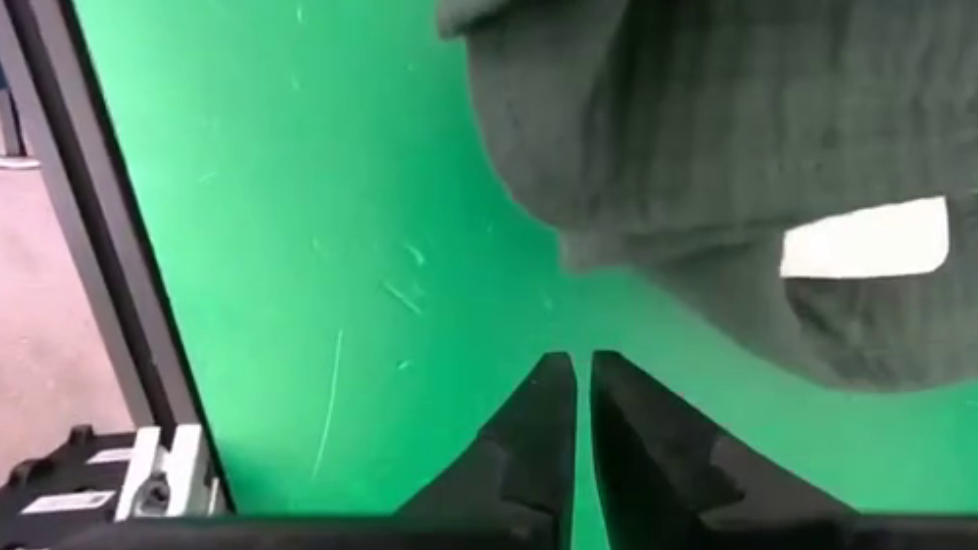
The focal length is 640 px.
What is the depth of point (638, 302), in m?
0.15
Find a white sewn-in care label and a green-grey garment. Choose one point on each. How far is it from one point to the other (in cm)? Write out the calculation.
White sewn-in care label: at (887, 241), depth ≈ 11.6 cm
Green-grey garment: at (752, 77), depth ≈ 10.6 cm
Difference in the image plane ≈ 3.9 cm
Depth difference = 11.6 - 10.6 = 1.0 cm
Distance = sqrt(difference in the image plane^2 + depth difference^2) = sqrt(3.9^2 + 1.0^2) = 4.0 cm
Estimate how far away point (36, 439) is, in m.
1.17
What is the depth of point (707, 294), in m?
0.14
